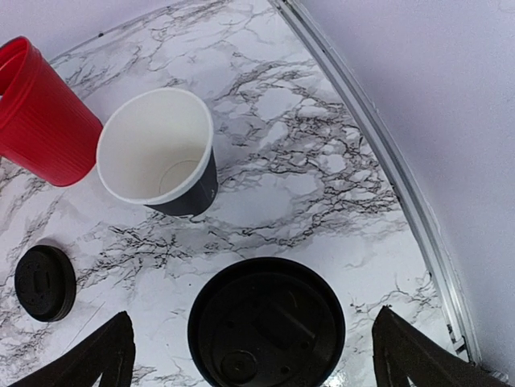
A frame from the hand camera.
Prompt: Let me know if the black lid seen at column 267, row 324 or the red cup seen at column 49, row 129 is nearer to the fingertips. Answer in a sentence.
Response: Of the two candidates, the black lid seen at column 267, row 324 and the red cup seen at column 49, row 129, the one nearest the TCP is the black lid.

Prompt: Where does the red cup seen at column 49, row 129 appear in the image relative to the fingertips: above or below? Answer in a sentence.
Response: In the image, the red cup seen at column 49, row 129 is above the fingertips.

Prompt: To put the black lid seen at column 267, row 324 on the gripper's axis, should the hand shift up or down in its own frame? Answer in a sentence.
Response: In the end effector's frame, the vertical direction toward the black lid seen at column 267, row 324 is down.

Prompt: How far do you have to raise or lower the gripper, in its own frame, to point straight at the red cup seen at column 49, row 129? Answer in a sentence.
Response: The gripper's vertical error to the red cup seen at column 49, row 129, expressed in its own frame, is 4.7 cm up.

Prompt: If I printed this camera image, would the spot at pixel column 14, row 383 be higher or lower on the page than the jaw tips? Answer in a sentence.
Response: In the camera image, the spot at pixel column 14, row 383 appears lower than the jaw tips.

